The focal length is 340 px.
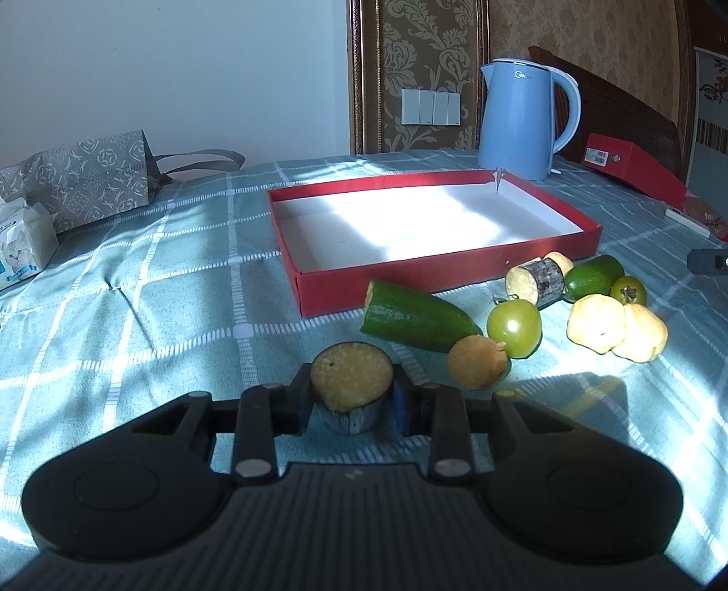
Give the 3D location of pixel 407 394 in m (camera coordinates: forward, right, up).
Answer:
(0.104, 0.017, -0.034)

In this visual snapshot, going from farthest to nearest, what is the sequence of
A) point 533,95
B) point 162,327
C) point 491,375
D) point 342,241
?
point 533,95 → point 342,241 → point 162,327 → point 491,375

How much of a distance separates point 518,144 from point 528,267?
0.448 m

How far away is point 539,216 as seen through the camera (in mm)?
372

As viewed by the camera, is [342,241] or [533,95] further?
[533,95]

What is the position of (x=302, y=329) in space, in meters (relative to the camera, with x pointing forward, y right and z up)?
(0.213, -0.033, -0.026)

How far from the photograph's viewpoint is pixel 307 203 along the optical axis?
0.366 metres

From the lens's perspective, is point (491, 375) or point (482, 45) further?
point (482, 45)

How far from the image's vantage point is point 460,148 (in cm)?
84.0

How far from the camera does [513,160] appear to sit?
0.554 metres

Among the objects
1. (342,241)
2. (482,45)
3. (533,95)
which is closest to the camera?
(342,241)

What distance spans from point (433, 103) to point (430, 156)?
0.697 ft

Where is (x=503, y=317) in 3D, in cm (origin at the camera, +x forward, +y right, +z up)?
(18.3, 8.7, -1.7)

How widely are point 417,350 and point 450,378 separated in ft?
0.092

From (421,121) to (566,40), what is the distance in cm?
80.9

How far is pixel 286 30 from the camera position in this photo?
577 mm

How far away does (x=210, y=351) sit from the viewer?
0.621ft

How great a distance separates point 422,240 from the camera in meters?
0.313

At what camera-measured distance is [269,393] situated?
9.7 cm

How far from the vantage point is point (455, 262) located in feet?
0.760

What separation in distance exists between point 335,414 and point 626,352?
196mm

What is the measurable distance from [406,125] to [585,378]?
29.10 inches

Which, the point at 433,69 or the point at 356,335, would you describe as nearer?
the point at 356,335
